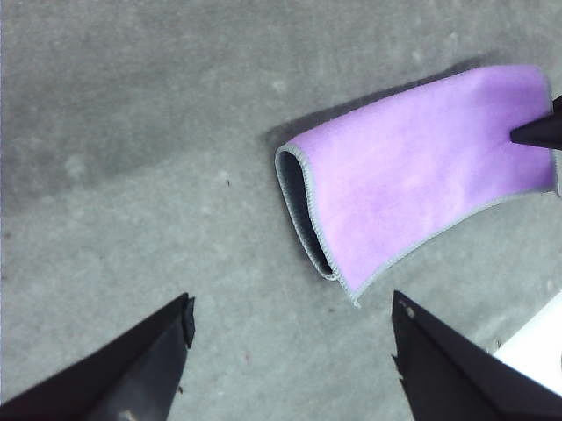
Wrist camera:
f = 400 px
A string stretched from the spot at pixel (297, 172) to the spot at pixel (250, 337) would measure 11.2 centimetres.
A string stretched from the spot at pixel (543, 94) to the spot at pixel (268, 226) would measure 27.2 centimetres.
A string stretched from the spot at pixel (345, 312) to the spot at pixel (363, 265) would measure 4.4 centimetres.
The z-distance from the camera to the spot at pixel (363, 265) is 27.9 centimetres.
